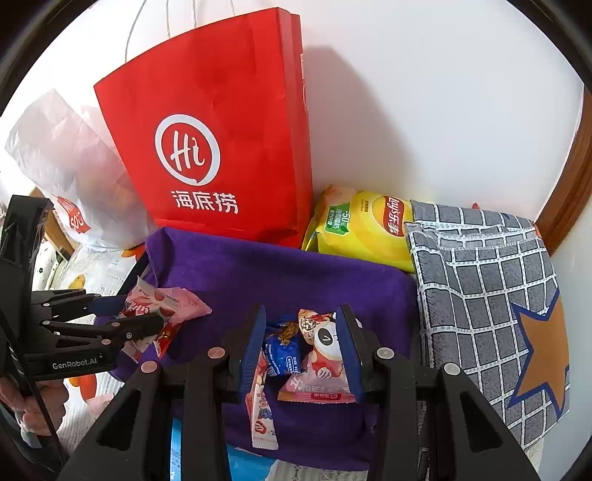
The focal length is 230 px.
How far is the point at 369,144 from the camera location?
0.266 m

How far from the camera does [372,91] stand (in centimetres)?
21.0

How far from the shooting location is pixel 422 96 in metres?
0.196

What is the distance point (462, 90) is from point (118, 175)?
0.485 metres

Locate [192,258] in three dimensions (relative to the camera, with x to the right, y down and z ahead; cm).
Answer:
(-14.9, 0.9, 28.9)

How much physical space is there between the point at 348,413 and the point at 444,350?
10.1cm

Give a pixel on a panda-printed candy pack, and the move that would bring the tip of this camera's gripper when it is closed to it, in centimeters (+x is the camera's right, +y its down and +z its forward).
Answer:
(326, 355), offset (1.8, 4.2, 3.0)

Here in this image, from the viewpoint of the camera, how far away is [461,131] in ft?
0.697

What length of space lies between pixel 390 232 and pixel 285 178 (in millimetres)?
147

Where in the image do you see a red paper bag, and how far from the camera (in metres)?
(222, 148), 0.181 metres

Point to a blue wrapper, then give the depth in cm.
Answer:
(283, 355), 18.2 cm

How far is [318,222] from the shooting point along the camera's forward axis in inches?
10.64

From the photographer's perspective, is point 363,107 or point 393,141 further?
point 393,141

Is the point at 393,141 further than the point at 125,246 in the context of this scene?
No

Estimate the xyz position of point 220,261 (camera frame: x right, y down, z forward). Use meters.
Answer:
(-0.103, 0.012, 0.282)

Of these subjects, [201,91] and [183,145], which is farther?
[183,145]

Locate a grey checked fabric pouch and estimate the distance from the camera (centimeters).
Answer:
[481,281], 21.4 centimeters

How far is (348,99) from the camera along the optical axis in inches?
8.83

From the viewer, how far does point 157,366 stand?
0.064 metres

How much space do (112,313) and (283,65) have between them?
0.835 ft

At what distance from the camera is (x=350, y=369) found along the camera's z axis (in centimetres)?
7.9

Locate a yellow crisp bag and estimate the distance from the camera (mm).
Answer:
[366,226], 265 mm
